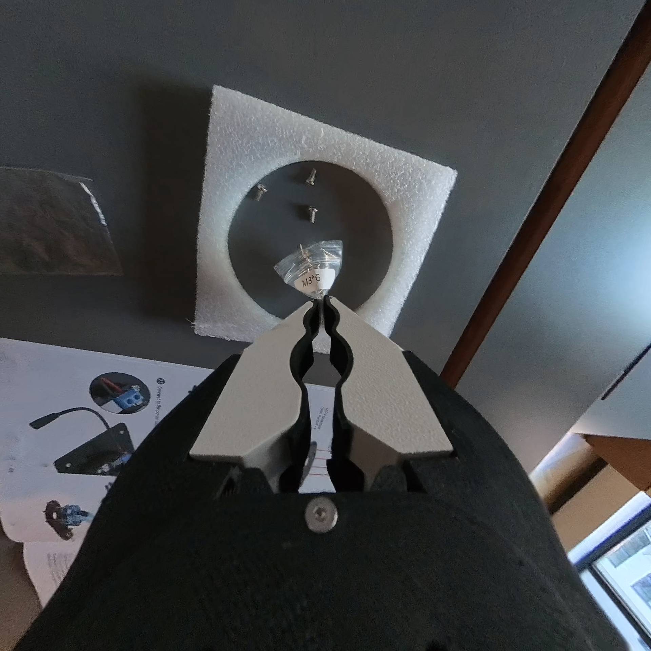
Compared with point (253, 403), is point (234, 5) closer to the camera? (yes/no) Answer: No
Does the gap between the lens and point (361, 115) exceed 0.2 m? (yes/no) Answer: No
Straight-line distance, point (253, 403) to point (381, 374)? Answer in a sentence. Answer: I'd say 0.040 m.
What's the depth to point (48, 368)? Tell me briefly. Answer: 0.166 m or so.
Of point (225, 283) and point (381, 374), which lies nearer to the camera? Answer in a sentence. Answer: Point (381, 374) is closer to the camera.
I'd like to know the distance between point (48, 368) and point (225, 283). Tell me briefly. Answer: approx 0.126 m
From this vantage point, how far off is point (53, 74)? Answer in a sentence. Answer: The depth is 0.109 m.
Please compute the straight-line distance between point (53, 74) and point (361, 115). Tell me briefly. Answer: About 0.128 m, straight-line.
